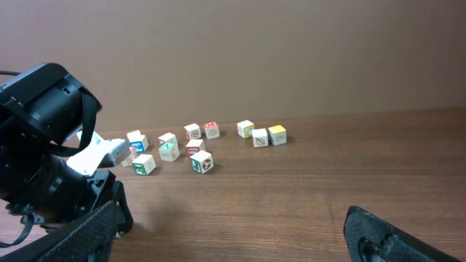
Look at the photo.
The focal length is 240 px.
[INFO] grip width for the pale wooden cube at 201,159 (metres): 0.041
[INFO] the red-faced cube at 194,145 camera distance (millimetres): 489
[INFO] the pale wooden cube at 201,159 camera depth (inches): 17.4
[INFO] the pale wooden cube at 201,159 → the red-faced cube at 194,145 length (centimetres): 5.5
